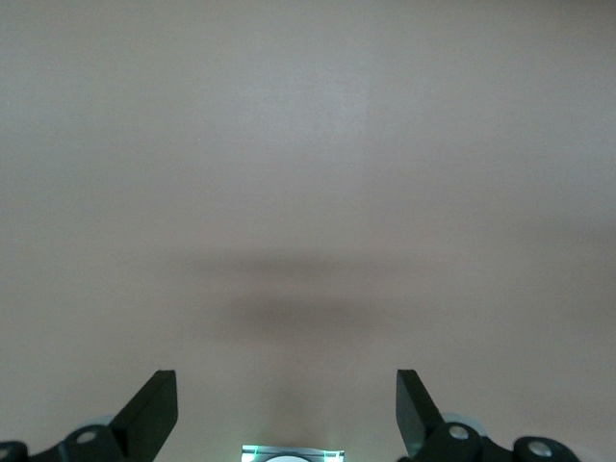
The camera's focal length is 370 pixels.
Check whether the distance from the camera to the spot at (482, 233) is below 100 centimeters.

Yes.

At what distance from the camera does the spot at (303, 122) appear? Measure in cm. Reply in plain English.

The distance between the lens and the spot at (303, 122) is 59.6 centimeters.

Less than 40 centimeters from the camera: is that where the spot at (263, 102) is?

No.

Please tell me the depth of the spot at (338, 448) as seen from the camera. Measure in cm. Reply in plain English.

The spot at (338, 448) sits 69.9 centimeters from the camera.

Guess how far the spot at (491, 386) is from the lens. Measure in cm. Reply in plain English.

The z-distance from the camera to the spot at (491, 386) is 67.6 centimeters.

